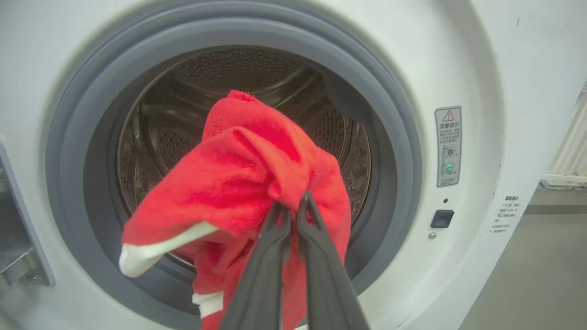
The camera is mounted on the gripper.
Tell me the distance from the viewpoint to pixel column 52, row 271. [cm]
19.2 cm
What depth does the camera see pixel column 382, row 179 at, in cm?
23.6 cm
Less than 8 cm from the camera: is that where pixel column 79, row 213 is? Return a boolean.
false
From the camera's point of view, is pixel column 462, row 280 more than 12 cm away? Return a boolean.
true
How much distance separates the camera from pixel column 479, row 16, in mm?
152 mm
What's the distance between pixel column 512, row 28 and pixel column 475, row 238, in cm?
20.7 cm
